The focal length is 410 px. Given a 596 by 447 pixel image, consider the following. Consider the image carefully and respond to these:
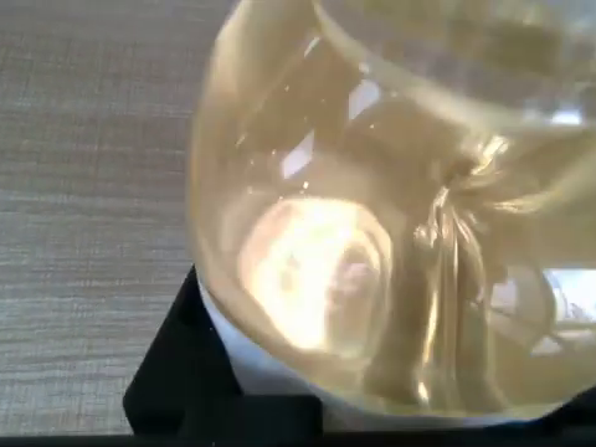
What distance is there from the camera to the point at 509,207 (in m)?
0.205

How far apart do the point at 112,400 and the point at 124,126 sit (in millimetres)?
124

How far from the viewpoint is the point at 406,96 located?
23.2 centimetres

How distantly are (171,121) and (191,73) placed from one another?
0.106ft

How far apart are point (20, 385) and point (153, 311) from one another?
51 millimetres

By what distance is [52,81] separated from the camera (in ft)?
0.657

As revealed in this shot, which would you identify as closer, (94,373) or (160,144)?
(94,373)

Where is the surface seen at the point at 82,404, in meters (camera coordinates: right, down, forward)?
(-0.078, 0.065, 0.147)

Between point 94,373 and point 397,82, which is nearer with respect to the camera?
point 94,373

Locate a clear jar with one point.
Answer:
(428, 224)

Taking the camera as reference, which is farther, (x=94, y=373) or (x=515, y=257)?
(x=515, y=257)

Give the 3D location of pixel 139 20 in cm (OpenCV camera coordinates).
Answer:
(-9.0, -11.5, 22.8)

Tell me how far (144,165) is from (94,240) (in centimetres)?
4.2

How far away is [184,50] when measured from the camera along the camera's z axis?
22.4 cm

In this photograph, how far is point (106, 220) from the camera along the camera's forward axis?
177 mm

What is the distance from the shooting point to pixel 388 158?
0.205m

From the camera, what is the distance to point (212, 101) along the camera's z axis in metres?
0.209

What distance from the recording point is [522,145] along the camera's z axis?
22.4 cm
